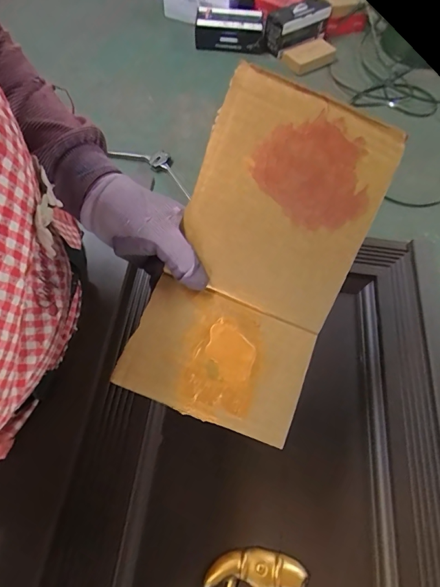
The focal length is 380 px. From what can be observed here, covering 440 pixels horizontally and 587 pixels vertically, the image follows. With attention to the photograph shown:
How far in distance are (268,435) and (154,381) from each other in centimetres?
10.9

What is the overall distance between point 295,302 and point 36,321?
22.4 cm

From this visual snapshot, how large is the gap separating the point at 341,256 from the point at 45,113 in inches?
11.78

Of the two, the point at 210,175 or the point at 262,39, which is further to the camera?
the point at 262,39

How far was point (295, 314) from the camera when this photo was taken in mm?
352

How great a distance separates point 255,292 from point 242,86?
0.179 m

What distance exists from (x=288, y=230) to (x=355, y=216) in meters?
0.063

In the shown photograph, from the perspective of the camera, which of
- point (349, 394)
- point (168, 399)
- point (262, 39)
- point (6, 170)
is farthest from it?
point (262, 39)

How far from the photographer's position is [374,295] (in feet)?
1.856

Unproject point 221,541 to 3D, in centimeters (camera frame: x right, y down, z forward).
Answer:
(0.2, 30.5, 46.3)

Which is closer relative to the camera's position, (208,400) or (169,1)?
(208,400)

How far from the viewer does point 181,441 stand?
0.493 meters

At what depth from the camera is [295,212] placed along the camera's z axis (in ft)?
1.072

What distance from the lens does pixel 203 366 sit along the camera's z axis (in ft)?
1.080

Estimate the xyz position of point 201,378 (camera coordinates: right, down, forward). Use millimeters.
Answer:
(-16, 74, 326)

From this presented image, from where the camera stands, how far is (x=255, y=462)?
47.8cm

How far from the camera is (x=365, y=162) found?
331 millimetres

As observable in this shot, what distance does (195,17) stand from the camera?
2172mm

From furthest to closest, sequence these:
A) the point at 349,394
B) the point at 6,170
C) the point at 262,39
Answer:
the point at 262,39 > the point at 349,394 > the point at 6,170

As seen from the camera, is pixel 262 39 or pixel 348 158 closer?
pixel 348 158

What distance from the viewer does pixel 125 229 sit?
0.315 m

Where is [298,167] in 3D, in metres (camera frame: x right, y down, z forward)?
(0.067, -0.108, 0.322)

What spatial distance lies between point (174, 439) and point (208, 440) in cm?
4.4
